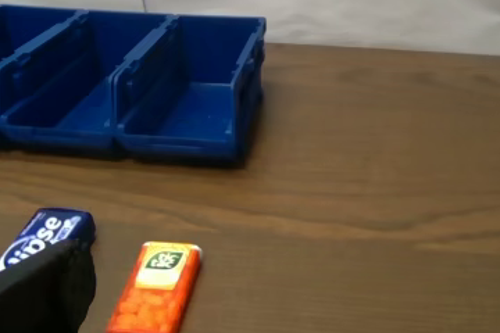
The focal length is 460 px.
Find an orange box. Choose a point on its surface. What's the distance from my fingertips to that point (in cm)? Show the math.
Where the fingertips would meet: at (309, 245), depth ≈ 9.9 cm
Orange box: at (146, 321), depth ≈ 25.1 cm
Ahead = object depth − fingertip depth = 25.1 − 9.9 = 15.2 cm
Right of the fingertips ≈ -9.0 cm
Down from the fingertips ≈ 8.9 cm
Total distance = √(ahead² + right² + down²) = √(15.2² + (-9.0)² + 8.9²) = 19.8 cm
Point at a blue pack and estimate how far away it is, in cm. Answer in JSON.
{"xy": [56, 225], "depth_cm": 29.7}
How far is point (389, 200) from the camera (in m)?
0.359
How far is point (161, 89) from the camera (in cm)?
43.6
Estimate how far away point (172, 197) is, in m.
0.358
